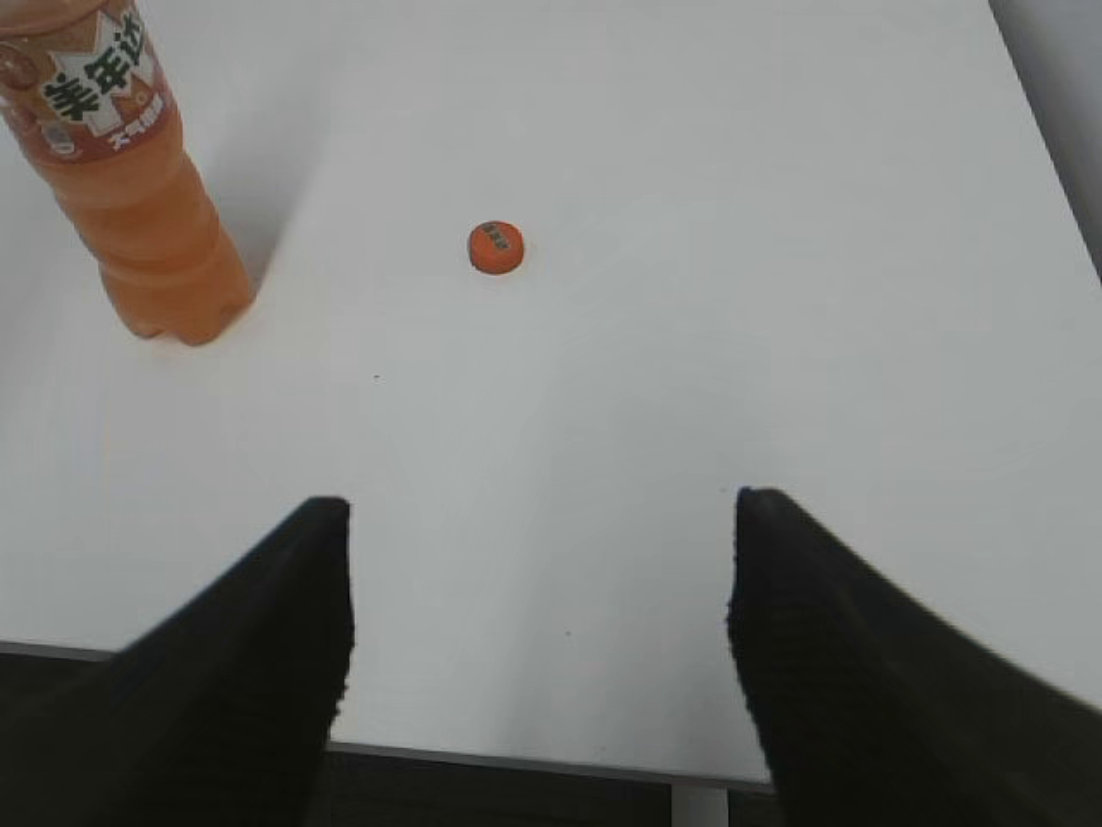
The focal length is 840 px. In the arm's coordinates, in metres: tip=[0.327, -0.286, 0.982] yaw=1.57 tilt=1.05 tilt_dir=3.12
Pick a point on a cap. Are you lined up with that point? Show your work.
Cap: pixel (495, 245)
Going straight down, the gripper lands at: (513, 818)
Gap right in the image ≈ -0.012 m
Gap up in the image ≈ 0.267 m
Image right, in the arm's axes = (cos(yaw), sin(yaw)) = (cos(1.57), sin(1.57)) = (0.001, 1.000)
Image up, in the arm's axes = (-sin(yaw), cos(yaw)) = (-1.000, 0.001)
Move = gap right * image right + gap up * image up = -0.012 * (0.001, 1.000) + 0.267 * (-1.000, 0.001) = (-0.267, -0.012) m
Target = tip + move = (0.327, -0.286) + (-0.267, -0.012) = (0.060, -0.298) m
Length of the move = sqrt((-0.267)^2 + (-0.012)^2) = 0.267 m
Lined up (within 0.02 m)? 0.267 >= 0.02, so no
